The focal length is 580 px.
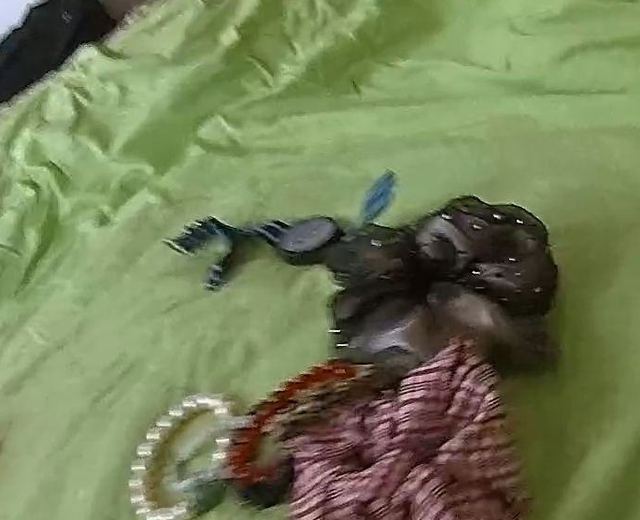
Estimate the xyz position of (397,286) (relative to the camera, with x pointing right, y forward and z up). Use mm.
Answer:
(28, 210, -10)

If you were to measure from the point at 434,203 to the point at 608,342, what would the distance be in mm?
155

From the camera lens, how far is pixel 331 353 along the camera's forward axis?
27.8 cm

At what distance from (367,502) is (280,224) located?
247 mm

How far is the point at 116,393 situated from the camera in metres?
0.341

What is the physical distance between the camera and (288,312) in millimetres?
322

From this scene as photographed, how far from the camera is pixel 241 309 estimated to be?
13.57 inches

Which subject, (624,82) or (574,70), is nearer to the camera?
(624,82)

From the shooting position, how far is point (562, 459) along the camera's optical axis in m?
0.172

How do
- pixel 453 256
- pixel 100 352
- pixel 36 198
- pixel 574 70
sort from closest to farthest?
pixel 453 256 → pixel 574 70 → pixel 100 352 → pixel 36 198

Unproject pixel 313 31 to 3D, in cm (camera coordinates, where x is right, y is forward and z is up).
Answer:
(-1.3, 50.5, 21.4)

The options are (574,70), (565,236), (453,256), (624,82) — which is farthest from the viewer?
(574,70)

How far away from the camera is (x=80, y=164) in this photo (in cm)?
60.2

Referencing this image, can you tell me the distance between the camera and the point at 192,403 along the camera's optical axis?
296mm

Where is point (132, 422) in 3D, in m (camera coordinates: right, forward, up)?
(-0.111, 0.310, -0.087)

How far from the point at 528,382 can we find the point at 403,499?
0.243 ft

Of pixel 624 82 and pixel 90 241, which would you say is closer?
pixel 624 82

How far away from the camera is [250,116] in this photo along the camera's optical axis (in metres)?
0.521

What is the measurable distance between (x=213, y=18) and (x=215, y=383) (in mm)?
385

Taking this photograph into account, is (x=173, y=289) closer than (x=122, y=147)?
Yes

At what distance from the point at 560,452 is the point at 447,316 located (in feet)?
0.205

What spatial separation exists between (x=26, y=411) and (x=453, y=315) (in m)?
0.347

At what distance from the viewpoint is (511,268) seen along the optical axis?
0.673ft
